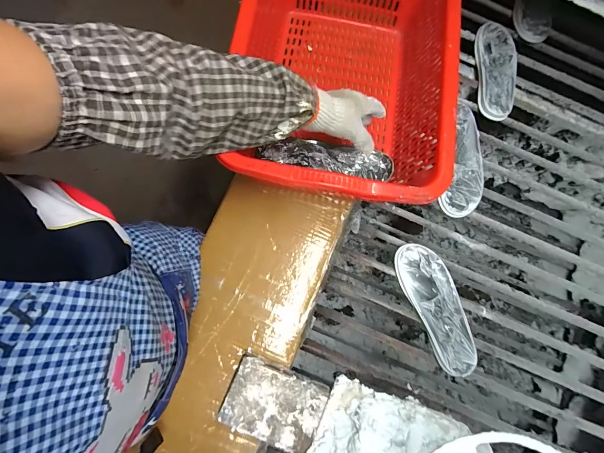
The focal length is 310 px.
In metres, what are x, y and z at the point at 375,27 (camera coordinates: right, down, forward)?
(0.173, -0.470, 0.731)

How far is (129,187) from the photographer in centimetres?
136.0

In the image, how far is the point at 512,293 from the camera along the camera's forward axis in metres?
0.681

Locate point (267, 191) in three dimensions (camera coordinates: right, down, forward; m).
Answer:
(-0.069, -0.069, 0.621)

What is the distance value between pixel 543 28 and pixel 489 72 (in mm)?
230

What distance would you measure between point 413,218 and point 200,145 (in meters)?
0.496

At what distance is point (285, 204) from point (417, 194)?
10.29 inches

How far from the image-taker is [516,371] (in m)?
1.070

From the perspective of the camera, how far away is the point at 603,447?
2.766 ft

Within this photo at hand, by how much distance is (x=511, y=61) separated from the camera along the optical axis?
31.01 inches

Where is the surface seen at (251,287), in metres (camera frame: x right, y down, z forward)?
(-0.093, 0.114, 0.575)

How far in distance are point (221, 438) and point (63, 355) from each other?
16.20 inches

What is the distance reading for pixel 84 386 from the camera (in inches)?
9.24

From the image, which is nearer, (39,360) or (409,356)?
(39,360)

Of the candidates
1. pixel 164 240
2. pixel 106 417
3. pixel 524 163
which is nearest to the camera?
pixel 106 417

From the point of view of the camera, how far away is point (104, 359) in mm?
248

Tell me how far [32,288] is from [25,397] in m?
0.070

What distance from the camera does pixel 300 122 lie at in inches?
17.47

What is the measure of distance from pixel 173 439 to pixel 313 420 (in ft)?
0.778

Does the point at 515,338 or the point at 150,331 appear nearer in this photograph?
the point at 150,331

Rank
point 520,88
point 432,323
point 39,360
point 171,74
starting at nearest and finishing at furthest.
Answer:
1. point 39,360
2. point 171,74
3. point 432,323
4. point 520,88

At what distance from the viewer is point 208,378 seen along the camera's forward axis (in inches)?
21.34
